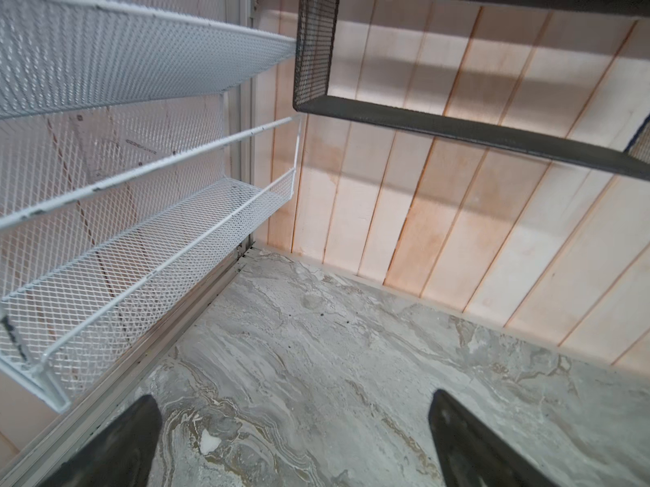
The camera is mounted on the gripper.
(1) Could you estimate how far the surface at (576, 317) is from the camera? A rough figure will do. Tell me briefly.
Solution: From the lens, the surface at (576, 317) is about 44 centimetres away.
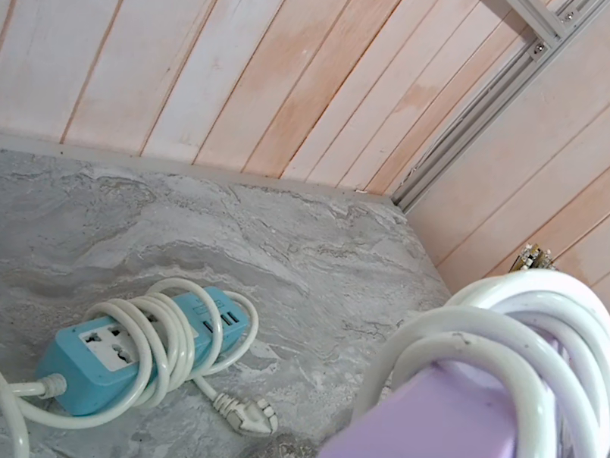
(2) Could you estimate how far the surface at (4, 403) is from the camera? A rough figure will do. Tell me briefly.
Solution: From the lens, the surface at (4, 403) is about 30 centimetres away.
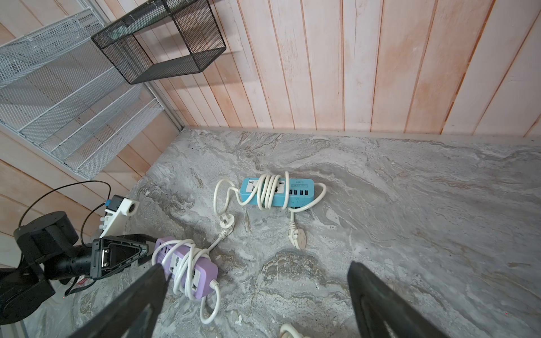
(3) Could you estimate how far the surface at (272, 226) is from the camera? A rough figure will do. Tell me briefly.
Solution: From the lens, the surface at (272, 226) is about 42 centimetres away.
